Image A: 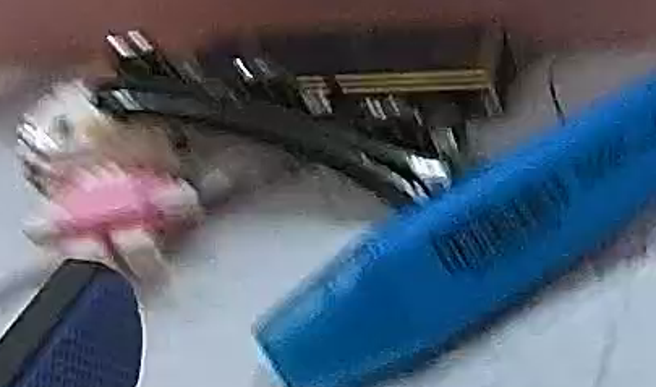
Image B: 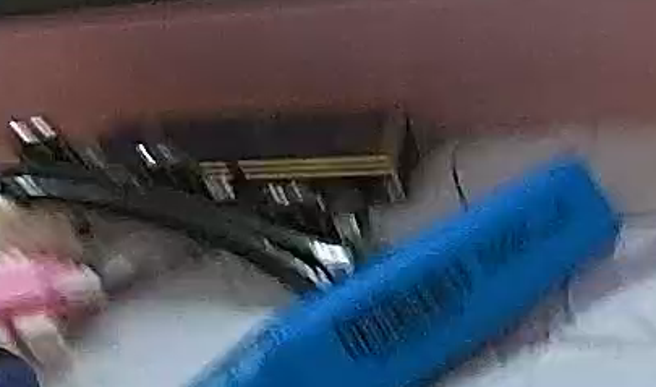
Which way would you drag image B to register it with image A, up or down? up
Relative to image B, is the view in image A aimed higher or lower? lower
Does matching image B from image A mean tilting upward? yes
